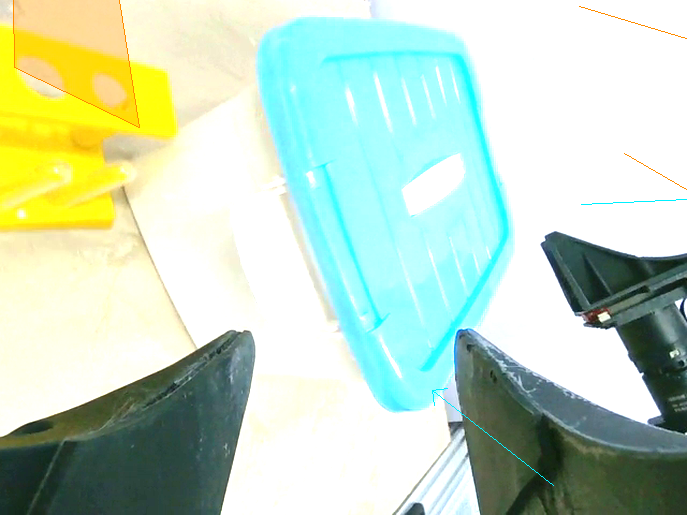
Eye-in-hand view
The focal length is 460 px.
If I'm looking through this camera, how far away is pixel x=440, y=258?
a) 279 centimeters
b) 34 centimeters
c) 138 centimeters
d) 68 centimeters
b
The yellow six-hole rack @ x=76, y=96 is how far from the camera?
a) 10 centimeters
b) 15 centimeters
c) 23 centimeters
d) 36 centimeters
c
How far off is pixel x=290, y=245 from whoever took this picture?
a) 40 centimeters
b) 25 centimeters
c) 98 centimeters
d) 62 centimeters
b
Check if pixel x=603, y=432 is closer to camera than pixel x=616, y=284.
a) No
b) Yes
b
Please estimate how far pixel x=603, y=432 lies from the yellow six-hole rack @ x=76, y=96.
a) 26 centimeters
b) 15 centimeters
a
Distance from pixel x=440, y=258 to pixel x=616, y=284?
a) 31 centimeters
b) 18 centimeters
b
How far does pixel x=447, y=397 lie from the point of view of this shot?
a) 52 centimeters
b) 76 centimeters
b
